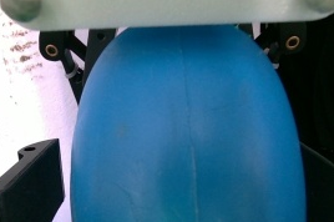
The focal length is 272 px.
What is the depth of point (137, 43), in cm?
7.0
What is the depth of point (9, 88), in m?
0.289
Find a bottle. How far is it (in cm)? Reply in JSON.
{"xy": [186, 166], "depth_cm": 6.0}
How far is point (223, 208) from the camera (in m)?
0.061
